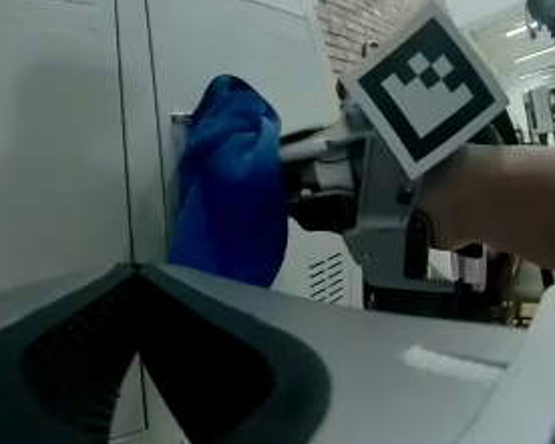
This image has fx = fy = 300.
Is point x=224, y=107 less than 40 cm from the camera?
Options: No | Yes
Yes
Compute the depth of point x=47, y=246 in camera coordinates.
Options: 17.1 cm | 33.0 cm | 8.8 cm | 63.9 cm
17.1 cm
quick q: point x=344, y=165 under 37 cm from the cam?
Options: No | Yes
Yes
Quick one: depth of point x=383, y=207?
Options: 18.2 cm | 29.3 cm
18.2 cm
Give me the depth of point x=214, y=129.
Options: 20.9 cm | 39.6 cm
20.9 cm
